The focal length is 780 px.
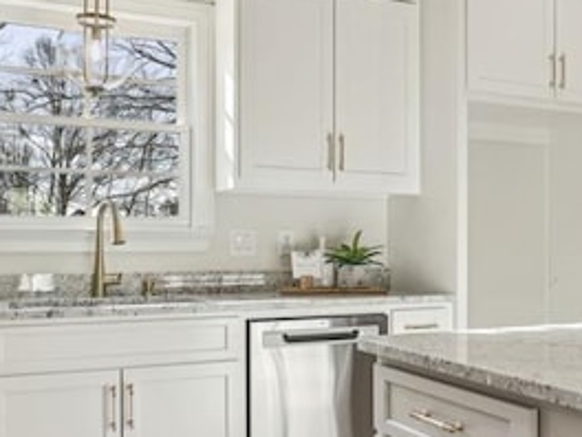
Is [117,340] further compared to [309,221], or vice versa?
[309,221]

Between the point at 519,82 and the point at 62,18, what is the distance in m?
1.95

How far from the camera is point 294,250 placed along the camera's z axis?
363 centimetres

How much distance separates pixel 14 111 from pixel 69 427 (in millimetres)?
1339

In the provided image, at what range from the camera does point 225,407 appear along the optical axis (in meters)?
2.95

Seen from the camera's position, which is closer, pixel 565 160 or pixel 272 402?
pixel 272 402

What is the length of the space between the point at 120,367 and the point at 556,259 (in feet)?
7.14

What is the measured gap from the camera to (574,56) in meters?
3.50

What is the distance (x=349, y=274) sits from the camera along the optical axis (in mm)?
3487

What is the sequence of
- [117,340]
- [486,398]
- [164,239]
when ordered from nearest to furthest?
[486,398], [117,340], [164,239]

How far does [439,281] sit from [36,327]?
1635 millimetres

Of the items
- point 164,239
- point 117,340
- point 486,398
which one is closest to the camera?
point 486,398

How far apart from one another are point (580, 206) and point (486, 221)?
0.49 m

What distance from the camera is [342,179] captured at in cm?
337

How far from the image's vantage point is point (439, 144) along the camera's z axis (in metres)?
3.38

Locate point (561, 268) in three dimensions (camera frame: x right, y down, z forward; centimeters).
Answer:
(136, 25, 375)

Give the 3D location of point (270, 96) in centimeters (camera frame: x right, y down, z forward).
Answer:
(-8, -50, 329)

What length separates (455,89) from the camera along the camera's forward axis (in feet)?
10.8

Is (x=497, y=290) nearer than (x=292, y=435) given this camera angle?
No

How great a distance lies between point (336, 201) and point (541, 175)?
104 centimetres

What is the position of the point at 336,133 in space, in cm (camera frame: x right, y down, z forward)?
(20, -36, 337)

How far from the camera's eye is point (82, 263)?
3.33 metres

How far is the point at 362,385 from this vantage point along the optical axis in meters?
3.11
